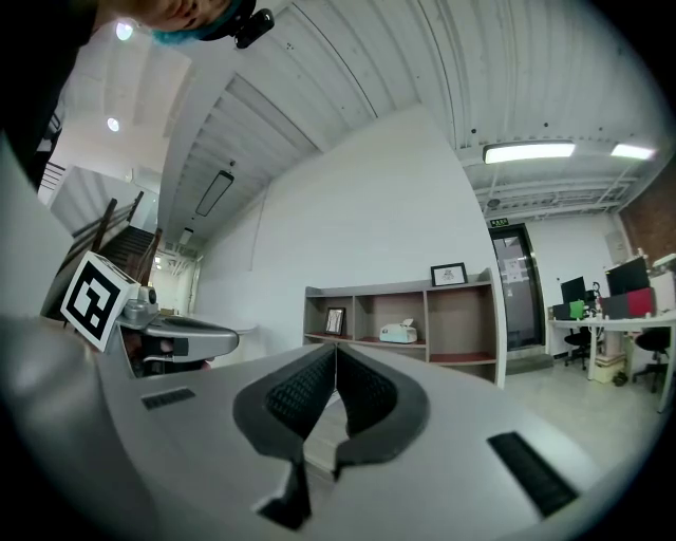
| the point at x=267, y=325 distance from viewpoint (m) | 1.23 |
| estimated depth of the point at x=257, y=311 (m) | 1.37 |
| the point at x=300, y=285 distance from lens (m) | 1.12 |
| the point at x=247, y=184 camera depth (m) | 2.07 |
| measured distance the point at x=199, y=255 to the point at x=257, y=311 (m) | 4.30 |
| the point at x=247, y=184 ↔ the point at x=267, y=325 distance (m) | 2.10 |
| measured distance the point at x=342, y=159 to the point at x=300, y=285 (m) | 1.14 |
